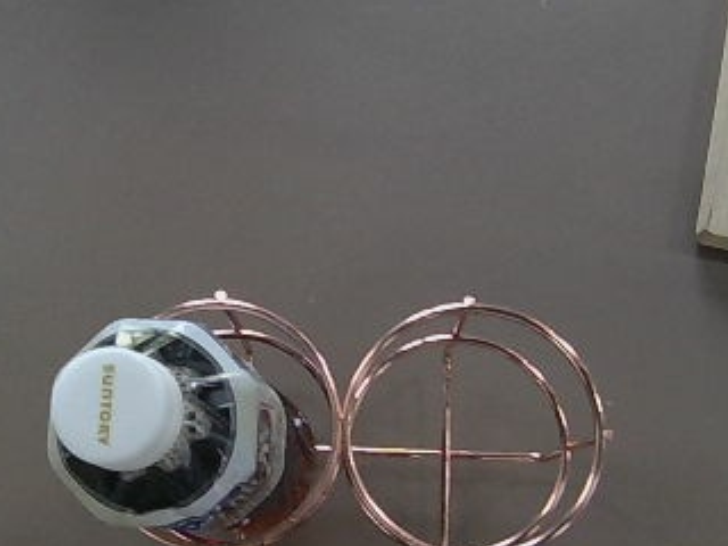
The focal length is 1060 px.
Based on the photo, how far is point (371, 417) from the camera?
497mm

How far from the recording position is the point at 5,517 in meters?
0.472

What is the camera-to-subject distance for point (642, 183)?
0.538m

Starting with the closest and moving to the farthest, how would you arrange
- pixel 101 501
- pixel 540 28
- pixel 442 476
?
1. pixel 101 501
2. pixel 442 476
3. pixel 540 28

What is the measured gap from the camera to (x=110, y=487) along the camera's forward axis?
0.311 metres

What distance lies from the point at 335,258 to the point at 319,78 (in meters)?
0.097

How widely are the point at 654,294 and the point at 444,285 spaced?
0.326ft

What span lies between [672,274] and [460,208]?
0.346 ft

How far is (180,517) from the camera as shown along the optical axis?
32.4cm

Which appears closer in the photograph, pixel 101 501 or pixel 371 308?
pixel 101 501

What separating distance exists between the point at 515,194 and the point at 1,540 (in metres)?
0.297

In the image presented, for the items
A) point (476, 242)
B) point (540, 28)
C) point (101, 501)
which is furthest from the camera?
point (540, 28)

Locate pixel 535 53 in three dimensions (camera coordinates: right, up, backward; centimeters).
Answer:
(8.6, 11.1, -55.8)

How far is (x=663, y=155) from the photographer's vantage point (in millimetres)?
543

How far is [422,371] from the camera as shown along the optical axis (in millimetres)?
505

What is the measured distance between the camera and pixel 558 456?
0.496 m

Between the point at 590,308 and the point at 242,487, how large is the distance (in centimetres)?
23.8

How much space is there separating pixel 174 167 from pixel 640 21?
0.817 ft

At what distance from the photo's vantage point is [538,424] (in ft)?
1.641

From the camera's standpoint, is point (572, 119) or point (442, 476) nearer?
point (442, 476)

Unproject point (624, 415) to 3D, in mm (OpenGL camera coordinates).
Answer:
(121, -67, -503)

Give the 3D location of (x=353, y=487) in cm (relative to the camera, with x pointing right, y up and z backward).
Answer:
(-0.5, -9.7, -47.6)
